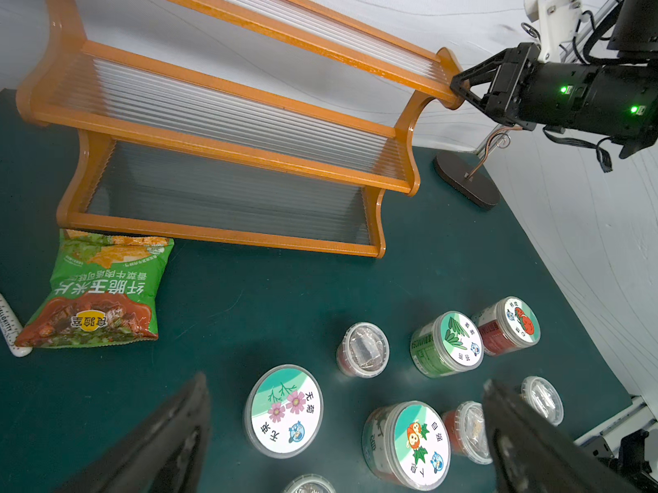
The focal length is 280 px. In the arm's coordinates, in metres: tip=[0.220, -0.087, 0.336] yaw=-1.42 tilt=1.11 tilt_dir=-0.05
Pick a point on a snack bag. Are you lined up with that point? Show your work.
Snack bag: pixel (98, 307)
Where the gripper would land if lowered vertically: (263, 425)
Offset right in the image ~ -0.198 m
Offset up in the image ~ 0.108 m
Image right, in the arm's axes = (cos(yaw), sin(yaw)) = (cos(-1.42), sin(-1.42)) = (0.150, -0.989)
Image up, in the arm's axes = (-sin(yaw), cos(yaw)) = (0.989, 0.150)
Move = offset right * image right + offset up * image up = -0.198 * (0.150, -0.989) + 0.108 * (0.989, 0.150) = (0.077, 0.212) m
Target = tip + move = (0.220, -0.087) + (0.077, 0.212) = (0.297, 0.125) m
Distance to move = sqrt(0.077**2 + 0.212**2) = 0.226 m
Lined up (within 0.02 m)? 0.226 >= 0.02, so no
